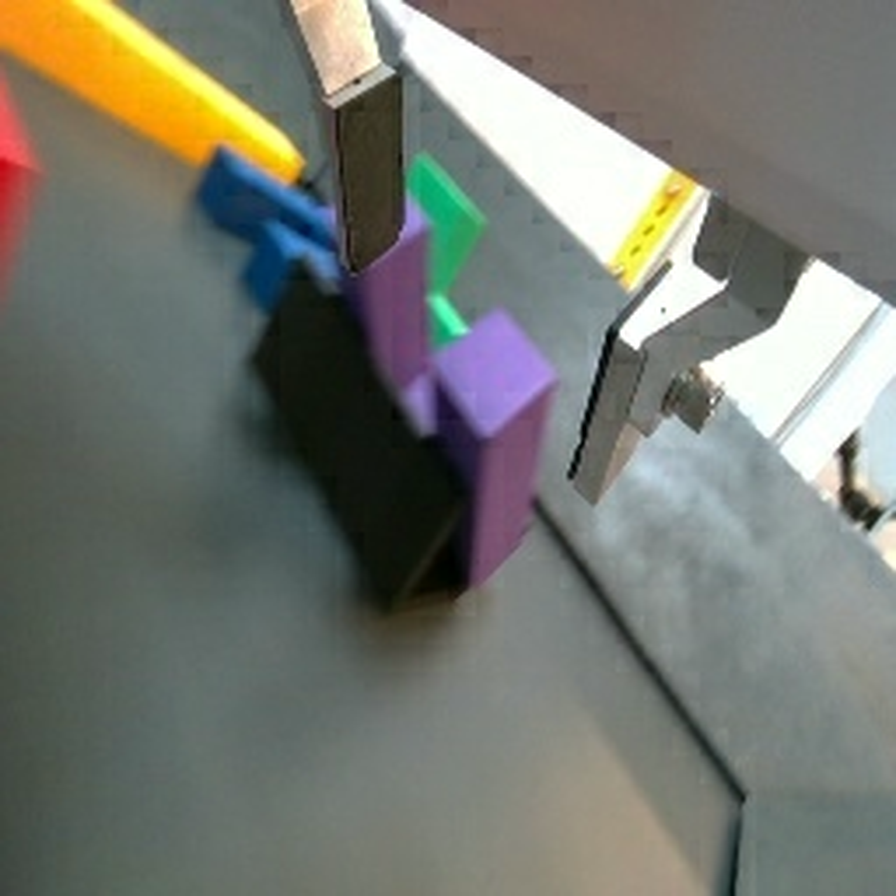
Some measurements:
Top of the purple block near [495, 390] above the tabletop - 9.1 cm
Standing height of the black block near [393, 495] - 4.6 cm
